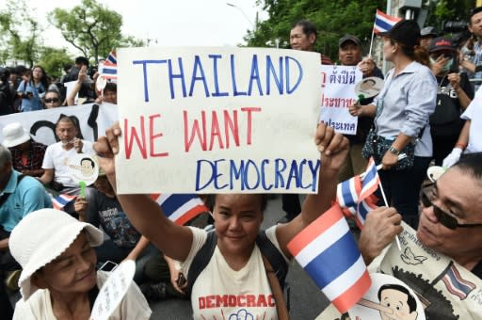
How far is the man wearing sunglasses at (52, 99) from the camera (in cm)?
602.0
